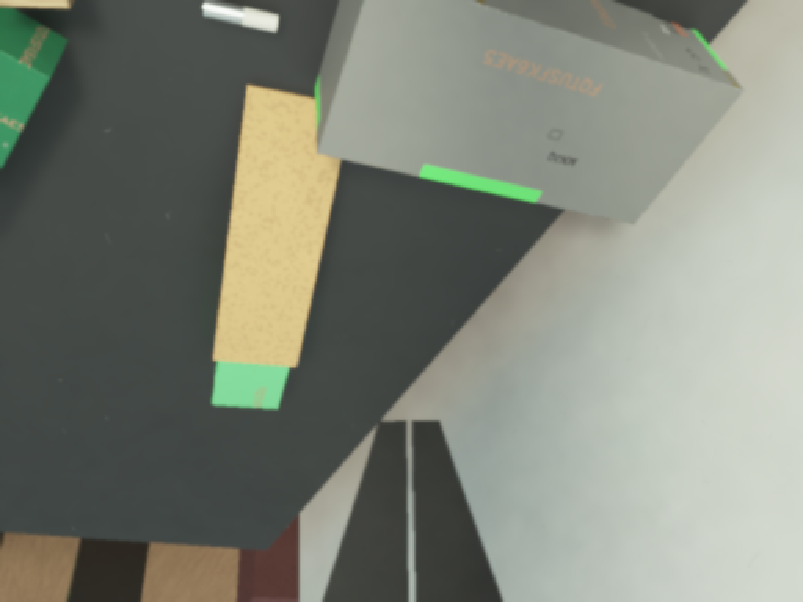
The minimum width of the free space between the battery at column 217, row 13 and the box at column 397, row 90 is 3 centimetres.
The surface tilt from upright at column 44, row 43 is 0°.
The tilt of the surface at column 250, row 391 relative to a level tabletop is 0°.
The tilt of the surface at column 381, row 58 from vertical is 90°.
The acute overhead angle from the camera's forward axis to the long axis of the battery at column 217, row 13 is 69°.
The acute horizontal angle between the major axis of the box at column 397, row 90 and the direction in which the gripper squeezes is 21°.
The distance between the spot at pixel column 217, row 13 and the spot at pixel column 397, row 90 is 12 centimetres.
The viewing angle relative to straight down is 50°.
